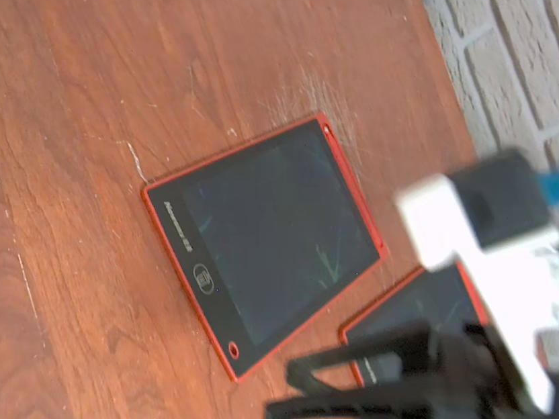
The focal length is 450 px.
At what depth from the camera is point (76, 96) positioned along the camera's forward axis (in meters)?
0.29

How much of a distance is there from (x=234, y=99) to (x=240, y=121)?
0.061 ft

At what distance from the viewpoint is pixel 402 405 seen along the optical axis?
18.2cm

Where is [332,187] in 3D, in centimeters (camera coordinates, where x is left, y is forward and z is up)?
(-4.3, 43.4, 1.5)

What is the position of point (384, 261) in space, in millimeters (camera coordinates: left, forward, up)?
(-94, 456, -49)

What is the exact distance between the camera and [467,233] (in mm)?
191

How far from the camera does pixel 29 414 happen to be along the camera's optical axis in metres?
0.21

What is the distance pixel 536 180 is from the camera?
19.5cm

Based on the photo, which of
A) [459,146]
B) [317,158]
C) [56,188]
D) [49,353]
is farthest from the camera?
[459,146]

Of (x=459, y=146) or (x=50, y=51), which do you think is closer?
(x=50, y=51)

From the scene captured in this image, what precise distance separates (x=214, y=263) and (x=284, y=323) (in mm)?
73

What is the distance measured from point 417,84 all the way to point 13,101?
46.4 centimetres

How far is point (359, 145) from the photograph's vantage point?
1.584 feet

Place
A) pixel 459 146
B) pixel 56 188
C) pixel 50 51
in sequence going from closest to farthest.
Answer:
pixel 56 188 → pixel 50 51 → pixel 459 146

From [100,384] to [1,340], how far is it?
0.201 ft

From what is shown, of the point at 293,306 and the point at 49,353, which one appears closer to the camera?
the point at 49,353

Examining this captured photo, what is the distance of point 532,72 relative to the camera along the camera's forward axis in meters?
0.65

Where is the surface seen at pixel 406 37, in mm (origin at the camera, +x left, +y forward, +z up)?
(-139, 609, 184)

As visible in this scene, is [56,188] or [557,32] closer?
[56,188]

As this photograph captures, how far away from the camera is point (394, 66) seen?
1.877ft

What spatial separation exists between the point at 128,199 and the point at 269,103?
0.17 m

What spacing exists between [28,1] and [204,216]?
0.579 ft

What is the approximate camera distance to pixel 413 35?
623mm
